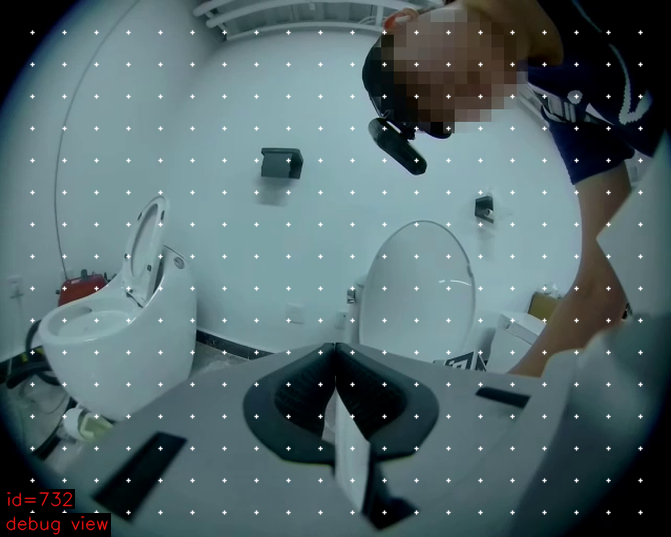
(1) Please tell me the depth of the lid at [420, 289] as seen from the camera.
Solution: 17.3 inches.
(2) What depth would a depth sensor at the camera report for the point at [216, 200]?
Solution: 29.6 inches.
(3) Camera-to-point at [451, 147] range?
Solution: 27.3 inches.
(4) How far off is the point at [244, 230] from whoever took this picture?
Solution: 30.4 inches.
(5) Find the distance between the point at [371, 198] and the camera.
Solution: 29.3 inches.
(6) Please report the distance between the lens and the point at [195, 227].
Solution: 30.3 inches.
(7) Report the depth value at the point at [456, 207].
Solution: 29.4 inches.
